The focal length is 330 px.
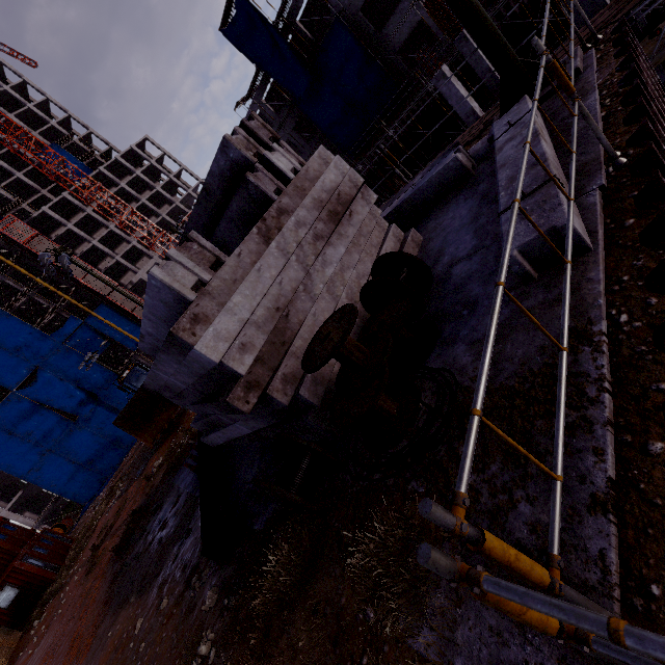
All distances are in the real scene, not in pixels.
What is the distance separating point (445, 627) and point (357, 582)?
837mm

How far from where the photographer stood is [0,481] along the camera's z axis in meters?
48.2

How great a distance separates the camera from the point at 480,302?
3.62m

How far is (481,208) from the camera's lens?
4992 millimetres

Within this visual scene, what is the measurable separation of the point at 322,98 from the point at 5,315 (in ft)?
161

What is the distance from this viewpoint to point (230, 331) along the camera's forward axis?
3.74 metres

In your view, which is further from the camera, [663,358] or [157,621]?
[157,621]

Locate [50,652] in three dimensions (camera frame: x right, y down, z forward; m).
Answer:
(-8.54, 9.67, 10.06)

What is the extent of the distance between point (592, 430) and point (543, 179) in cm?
264

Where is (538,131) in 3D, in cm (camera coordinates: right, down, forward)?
(258, -251, 415)

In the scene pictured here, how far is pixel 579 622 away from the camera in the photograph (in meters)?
0.63

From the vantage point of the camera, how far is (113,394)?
160 feet

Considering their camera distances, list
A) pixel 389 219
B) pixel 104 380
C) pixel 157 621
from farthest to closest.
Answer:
pixel 104 380 > pixel 389 219 > pixel 157 621

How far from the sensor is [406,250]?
5785mm

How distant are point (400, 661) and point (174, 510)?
835 centimetres

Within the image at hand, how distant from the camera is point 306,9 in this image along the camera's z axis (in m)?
30.2

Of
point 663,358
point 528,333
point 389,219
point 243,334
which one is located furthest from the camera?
point 389,219

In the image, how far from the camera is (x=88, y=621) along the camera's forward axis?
865 centimetres

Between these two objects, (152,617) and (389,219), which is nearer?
(152,617)

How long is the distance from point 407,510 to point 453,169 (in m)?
5.78

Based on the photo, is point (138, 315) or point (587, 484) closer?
point (587, 484)

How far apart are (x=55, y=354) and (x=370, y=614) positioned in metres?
58.7

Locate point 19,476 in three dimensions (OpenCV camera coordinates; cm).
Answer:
(-3887, 1785, 4125)
